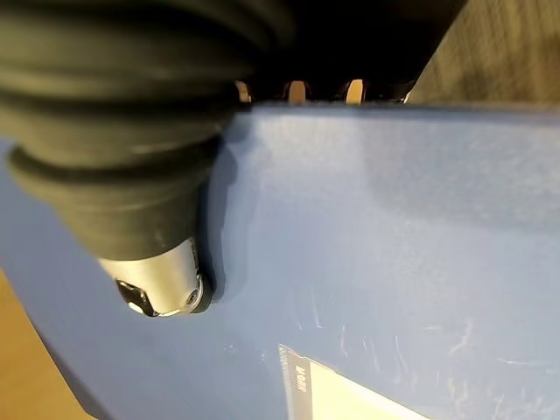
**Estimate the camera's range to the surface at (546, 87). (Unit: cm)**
44.5 centimetres

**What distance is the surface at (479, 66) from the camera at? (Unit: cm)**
49.3 centimetres

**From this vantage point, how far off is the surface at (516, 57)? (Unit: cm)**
45.5 centimetres

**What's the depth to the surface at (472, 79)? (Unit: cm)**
50.6 centimetres

